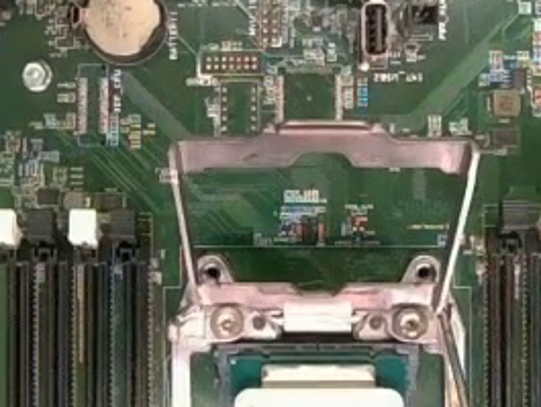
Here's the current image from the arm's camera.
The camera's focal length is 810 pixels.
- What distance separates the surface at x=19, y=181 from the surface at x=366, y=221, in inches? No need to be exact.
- 4 inches
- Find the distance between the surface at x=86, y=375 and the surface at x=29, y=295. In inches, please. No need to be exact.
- 1 inch
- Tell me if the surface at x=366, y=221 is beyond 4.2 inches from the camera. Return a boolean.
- True
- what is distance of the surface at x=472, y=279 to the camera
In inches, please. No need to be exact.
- 8 inches
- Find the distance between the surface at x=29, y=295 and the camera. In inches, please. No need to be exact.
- 8 inches
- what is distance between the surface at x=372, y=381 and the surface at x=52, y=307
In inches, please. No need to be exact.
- 3 inches
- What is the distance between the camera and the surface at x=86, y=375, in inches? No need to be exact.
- 8 inches
